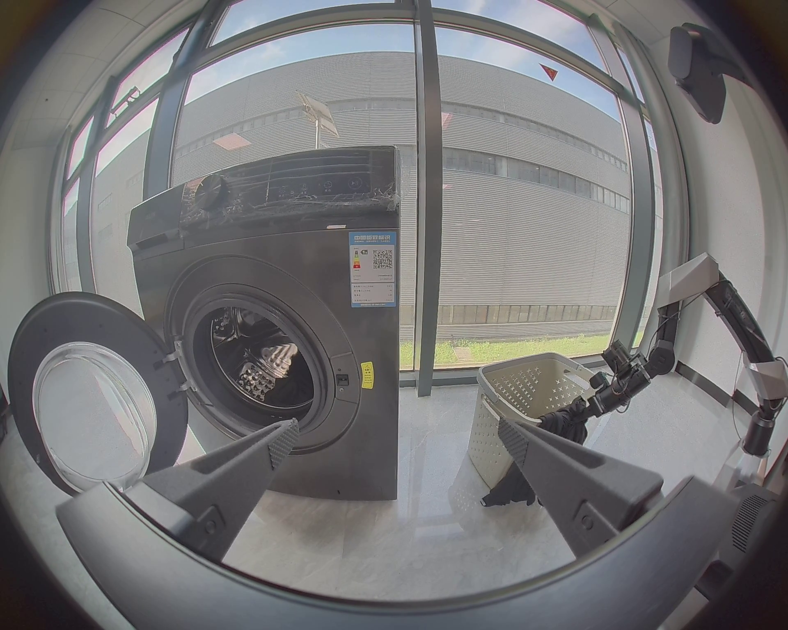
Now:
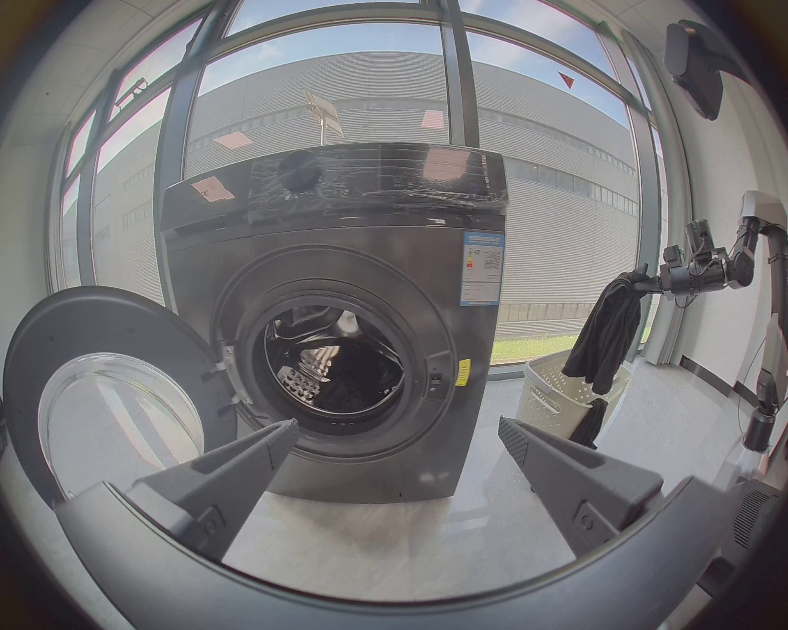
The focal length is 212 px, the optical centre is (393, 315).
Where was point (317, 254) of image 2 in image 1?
[228, 263]
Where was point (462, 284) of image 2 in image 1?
[351, 286]
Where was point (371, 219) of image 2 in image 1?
[263, 229]
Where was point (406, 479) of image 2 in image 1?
[340, 477]
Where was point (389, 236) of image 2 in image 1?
[279, 243]
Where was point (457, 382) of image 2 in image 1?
[363, 384]
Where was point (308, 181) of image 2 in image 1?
[214, 201]
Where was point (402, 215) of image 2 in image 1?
[288, 223]
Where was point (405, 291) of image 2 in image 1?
[300, 294]
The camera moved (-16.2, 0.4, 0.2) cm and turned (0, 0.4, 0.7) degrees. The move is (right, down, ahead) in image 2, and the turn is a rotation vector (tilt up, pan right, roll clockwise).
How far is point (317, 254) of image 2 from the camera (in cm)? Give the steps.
In image 1: (228, 263)
Lens distortion: too large to triangulate
Depth by eye: about 28.0 cm
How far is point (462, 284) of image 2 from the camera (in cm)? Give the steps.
In image 1: (351, 286)
Lens distortion: small
With the camera's turn undone = (351, 286) rotated by (0, -0.4, -0.7) degrees = (349, 286)
Parallax in x = 349 - 462 = -113 px
Pixels from centre = 349 - 393 = -44 px
Depth = (focal length * move right - pixels from centre * move ahead) / parallax = (212 * (-16.2) - (-44) * 0.2) / (-113) = (-3434.4 - (-8.8)) / (-113) = -3425.6 / (-113) = 30.3 cm
